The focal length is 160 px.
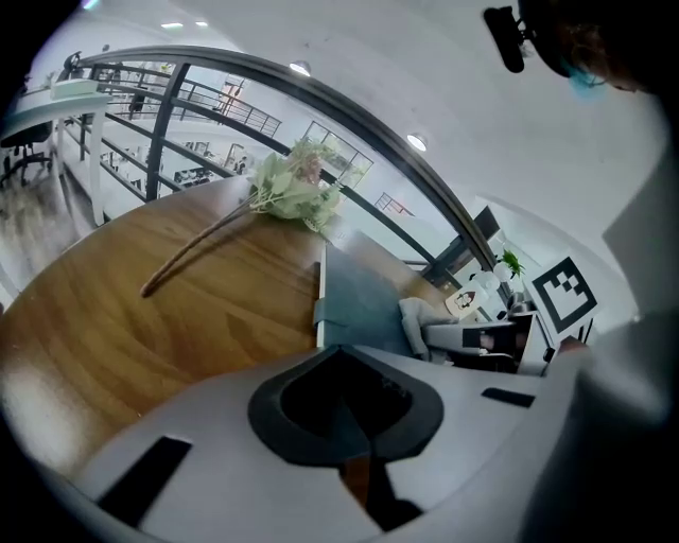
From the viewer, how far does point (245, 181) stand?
0.772 feet

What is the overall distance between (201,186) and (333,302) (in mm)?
229

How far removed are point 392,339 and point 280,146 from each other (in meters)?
0.579

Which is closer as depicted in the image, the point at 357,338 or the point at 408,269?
the point at 357,338

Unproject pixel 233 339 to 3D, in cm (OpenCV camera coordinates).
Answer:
(-6.8, 4.7, 9.0)

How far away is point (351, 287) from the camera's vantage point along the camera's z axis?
16.9 centimetres

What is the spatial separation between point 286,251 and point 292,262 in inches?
0.67

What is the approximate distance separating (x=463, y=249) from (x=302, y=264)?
711mm

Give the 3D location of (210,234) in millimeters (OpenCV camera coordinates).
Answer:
(-123, -32, 130)

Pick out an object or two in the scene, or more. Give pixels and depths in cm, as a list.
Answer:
- clasp [317, 310]: 13.8 cm

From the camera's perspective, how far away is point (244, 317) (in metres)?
0.104

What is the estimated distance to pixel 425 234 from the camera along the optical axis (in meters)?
2.156

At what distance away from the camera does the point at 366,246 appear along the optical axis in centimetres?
36.7

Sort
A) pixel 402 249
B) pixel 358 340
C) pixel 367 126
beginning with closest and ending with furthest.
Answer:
1. pixel 358 340
2. pixel 367 126
3. pixel 402 249

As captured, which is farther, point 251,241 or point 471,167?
point 471,167

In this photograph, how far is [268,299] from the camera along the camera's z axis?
0.128m

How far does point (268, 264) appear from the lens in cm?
15.4

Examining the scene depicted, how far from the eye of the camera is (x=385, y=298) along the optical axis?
0.195 metres
